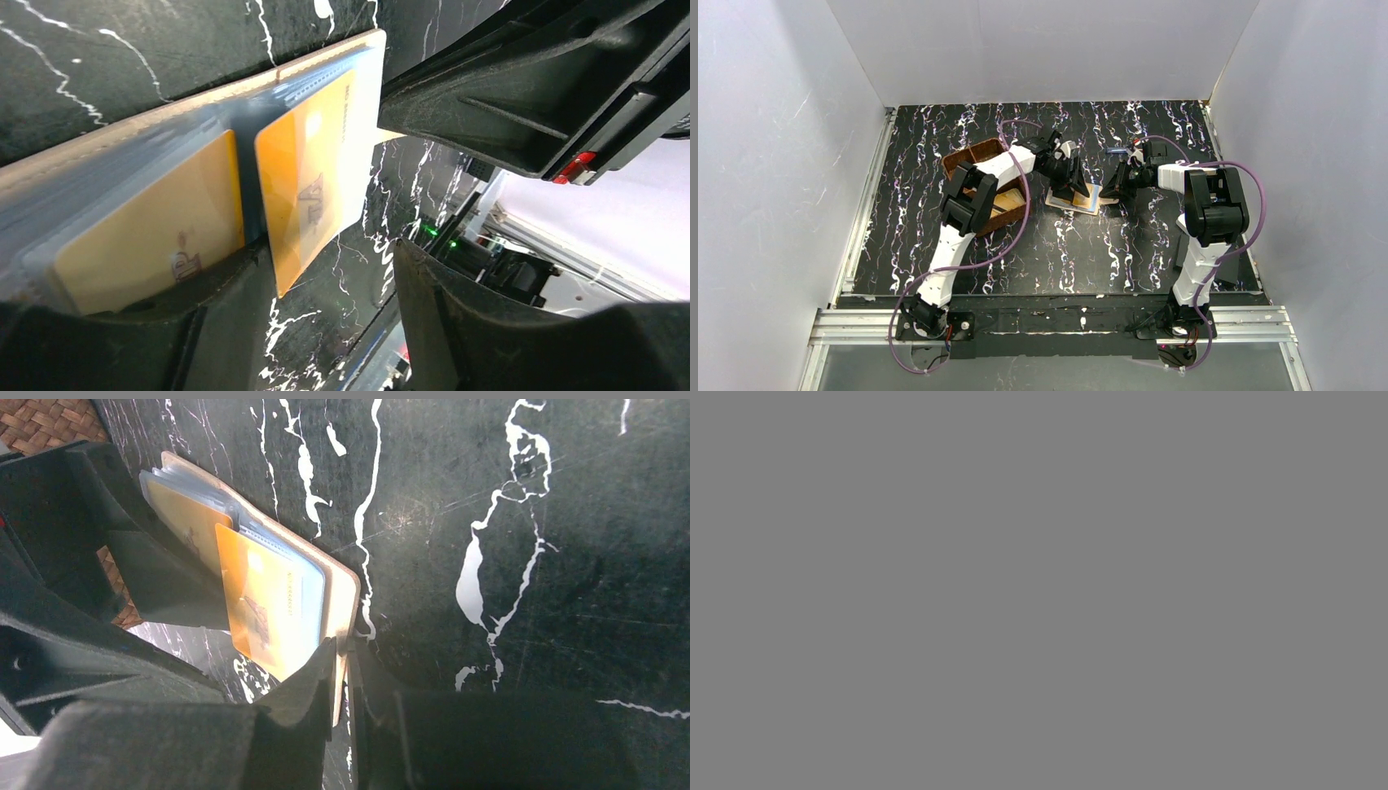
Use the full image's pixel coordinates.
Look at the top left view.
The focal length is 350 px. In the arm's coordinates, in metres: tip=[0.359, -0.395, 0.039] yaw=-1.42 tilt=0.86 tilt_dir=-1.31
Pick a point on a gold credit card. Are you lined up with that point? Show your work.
Gold credit card: pixel (313, 175)
Where the gripper would land if it went straight down: (315, 228)
Gap right in the picture ≈ 0.001 m
Gap up in the picture ≈ 0.031 m
Picture right, in the arm's axes = (cos(yaw), sin(yaw)) = (cos(-1.42), sin(-1.42)) = (0.150, -0.989)
Picture up, in the arm's axes = (-sin(yaw), cos(yaw)) = (0.989, 0.150)
Move = gap right · picture right + gap up · picture up = 0.001 · (0.150, -0.989) + 0.031 · (0.989, 0.150) = (0.031, 0.004) m
Goal = tip + move = (0.359, -0.395) + (0.031, 0.004) = (0.390, -0.391) m
Distance to move = √(0.031² + 0.004²) = 0.031 m
Lined up (within 0.02 m)? 0.031 ≥ 0.02, so no
